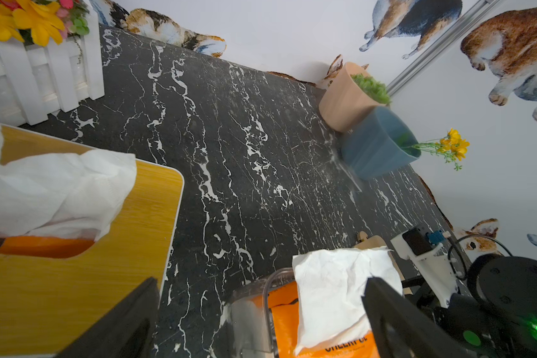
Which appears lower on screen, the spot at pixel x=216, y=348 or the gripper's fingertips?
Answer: The spot at pixel x=216, y=348.
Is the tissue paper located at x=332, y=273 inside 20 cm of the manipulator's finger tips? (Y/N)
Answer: Y.
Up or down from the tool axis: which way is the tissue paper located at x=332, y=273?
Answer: Down.
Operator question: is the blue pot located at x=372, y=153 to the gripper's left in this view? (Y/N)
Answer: N.
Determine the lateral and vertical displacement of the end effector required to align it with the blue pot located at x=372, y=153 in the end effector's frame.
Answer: 0.228 m right; 0.090 m down.
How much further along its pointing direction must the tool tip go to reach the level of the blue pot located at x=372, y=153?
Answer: 0.355 m.
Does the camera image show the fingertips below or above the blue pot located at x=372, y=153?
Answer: Below.
